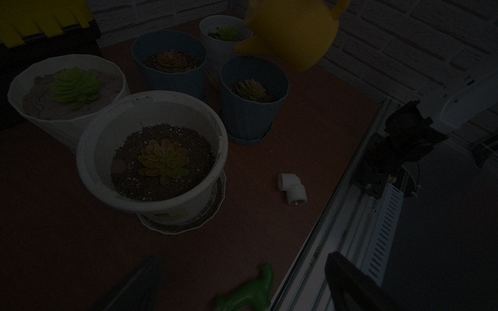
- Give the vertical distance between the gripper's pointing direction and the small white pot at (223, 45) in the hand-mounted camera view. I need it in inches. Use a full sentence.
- In the gripper frame, the vertical correction needed to align with the small white pot at (223, 45) is 5.0 inches up.
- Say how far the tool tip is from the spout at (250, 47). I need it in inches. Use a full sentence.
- The distance from the fingertips to the spout at (250, 47) is 12.6 inches.
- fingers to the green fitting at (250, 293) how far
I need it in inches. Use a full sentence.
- The straight-line distance between the gripper tips and the green fitting at (250, 293) is 8.0 inches.
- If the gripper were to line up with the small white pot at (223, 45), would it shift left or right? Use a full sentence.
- The small white pot at (223, 45) is positioned to the gripper's left.
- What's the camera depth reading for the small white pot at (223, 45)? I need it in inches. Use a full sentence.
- From the viewpoint of this photo, the small white pot at (223, 45) is 15.7 inches away.
